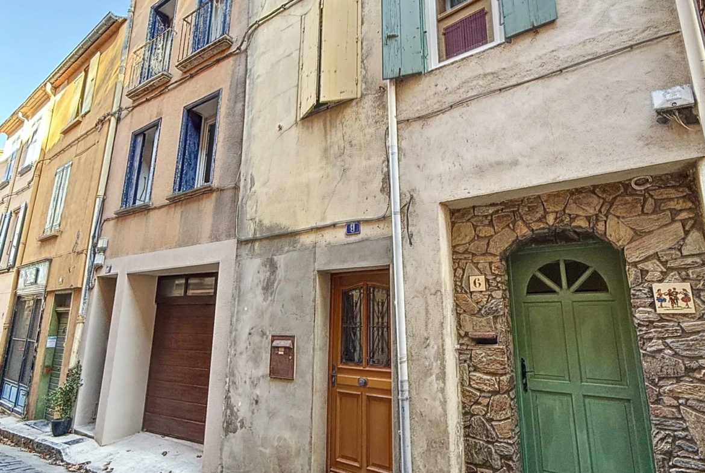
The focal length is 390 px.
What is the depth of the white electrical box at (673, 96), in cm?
277.0
